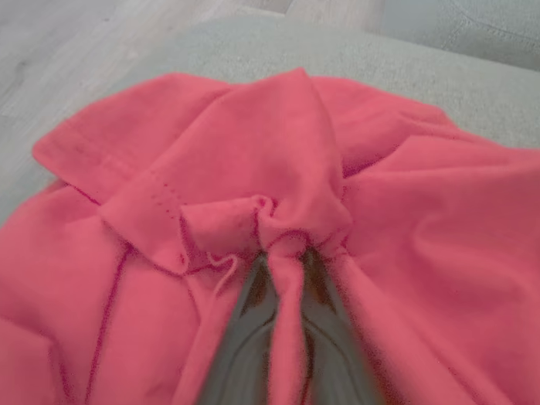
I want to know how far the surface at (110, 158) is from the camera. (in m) 0.118
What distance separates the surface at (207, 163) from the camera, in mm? 110
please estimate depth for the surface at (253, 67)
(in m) 0.257
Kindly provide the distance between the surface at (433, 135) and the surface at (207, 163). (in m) 0.069
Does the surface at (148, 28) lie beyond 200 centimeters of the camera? No.
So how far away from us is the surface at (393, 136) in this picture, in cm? 11.6
